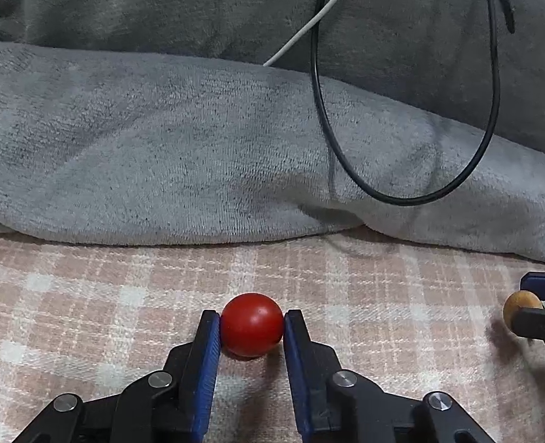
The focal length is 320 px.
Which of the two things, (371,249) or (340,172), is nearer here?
(340,172)

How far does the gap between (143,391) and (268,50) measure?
16.2 cm

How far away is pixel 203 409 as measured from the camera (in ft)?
0.233

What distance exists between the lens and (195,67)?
13.9 cm

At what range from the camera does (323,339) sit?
0.440 feet

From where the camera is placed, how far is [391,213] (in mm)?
163

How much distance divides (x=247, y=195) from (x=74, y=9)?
0.142m

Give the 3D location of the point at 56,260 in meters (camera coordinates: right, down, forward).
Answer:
(-0.106, 0.018, 0.129)

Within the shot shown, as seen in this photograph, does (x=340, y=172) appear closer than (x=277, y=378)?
No

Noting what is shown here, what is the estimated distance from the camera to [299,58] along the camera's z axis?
0.500ft

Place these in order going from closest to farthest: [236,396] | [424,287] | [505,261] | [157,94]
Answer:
[236,396], [157,94], [424,287], [505,261]

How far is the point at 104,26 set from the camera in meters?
0.129

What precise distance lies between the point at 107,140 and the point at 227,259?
8.3 cm

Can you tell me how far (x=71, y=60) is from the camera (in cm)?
12.4

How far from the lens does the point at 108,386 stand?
0.100m

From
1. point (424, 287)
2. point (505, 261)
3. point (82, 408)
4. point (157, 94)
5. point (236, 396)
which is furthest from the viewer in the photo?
point (505, 261)

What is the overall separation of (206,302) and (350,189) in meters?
0.087

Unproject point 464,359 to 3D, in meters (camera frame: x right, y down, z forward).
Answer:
(0.108, 0.074, 0.139)

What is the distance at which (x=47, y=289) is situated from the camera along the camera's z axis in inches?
4.66

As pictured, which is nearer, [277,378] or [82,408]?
[82,408]

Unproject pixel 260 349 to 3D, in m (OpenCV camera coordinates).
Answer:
(-0.004, 0.048, 0.113)

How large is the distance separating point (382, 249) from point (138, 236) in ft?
0.436

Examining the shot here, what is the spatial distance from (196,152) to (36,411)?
0.135 metres
